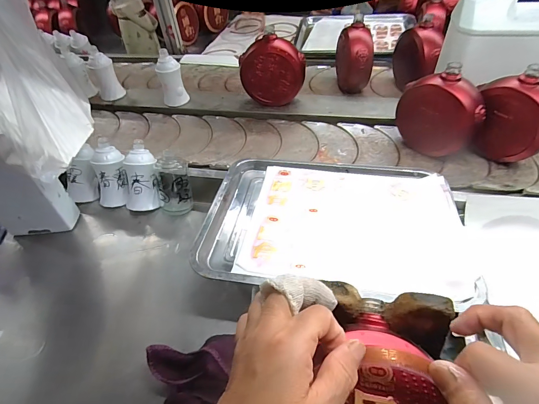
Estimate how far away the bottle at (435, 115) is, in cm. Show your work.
Edges: (398, 132), (479, 91)
Physical span ≈ 15.8 cm
Span in the image = √((479 − 398)² + (132 − 91)²) = 91 px
Focal length ≈ 320 px
Depth = focal length × physical span ÷ span in the image = 320 × 15.8 ÷ 91 = 55.6 cm
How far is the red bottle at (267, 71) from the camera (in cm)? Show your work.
Edges: (246, 49), (297, 94)
Physical span ≈ 14.9 cm
Span in the image = √((297 − 246)² + (94 − 49)²) = 68 px
Depth = focal length × physical span ÷ span in the image = 320 × 14.9 ÷ 68 = 70.1 cm
